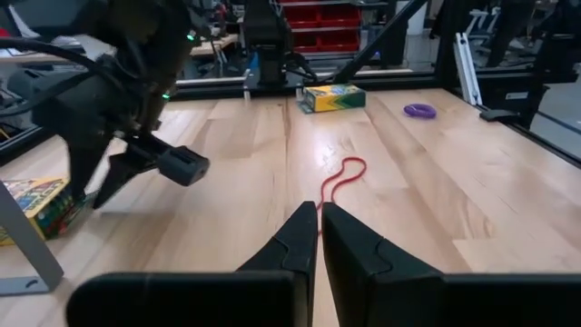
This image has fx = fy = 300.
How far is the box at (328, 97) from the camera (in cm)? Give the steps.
Actual span ≈ 11.9 cm
Opposite edges: (301, 100), (365, 95)
Span in the image = √((365 − 301)² + (100 − 95)²) = 64 px
Depth = focal length × actual span ÷ span in the image = 300 × 11.9 ÷ 64 = 55.8 cm
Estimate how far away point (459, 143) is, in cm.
39.6
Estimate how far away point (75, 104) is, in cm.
23.4
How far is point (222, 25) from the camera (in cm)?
214.9
